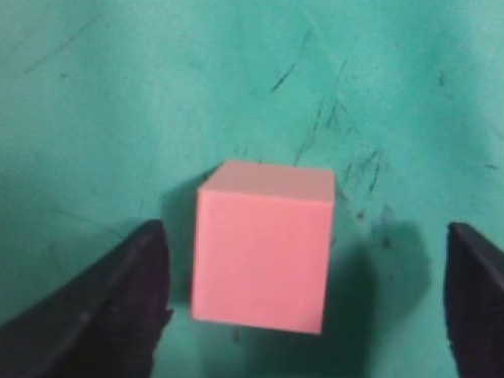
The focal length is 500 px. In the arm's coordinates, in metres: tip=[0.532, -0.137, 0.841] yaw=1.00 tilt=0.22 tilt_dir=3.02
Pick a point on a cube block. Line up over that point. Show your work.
Cube block: at (265, 246)
Where the gripper would land: (303, 221)
Gap right in the image ~ -0.009 m
Gap up in the image ~ -0.003 m
Image right, in the arm's axes = (cos(yaw), sin(yaw)) = (cos(1.00), sin(1.00)) = (0.540, 0.841)
Image up, in the arm's axes = (-sin(yaw), cos(yaw)) = (-0.841, 0.540)
Move = gap right * image right + gap up * image up = -0.009 * (0.540, 0.841) + (-0.003) * (-0.841, 0.540) = (-0.002, -0.009) m
New position = tip + move = (0.532, -0.137) + (-0.002, -0.009) = (0.530, -0.146) m
Distance to move = sqrt((-0.002)**2 + (-0.009)**2) = 0.009 m
Lined up to begin with (within 0.02 m)? 0.009 < 0.02, so yes
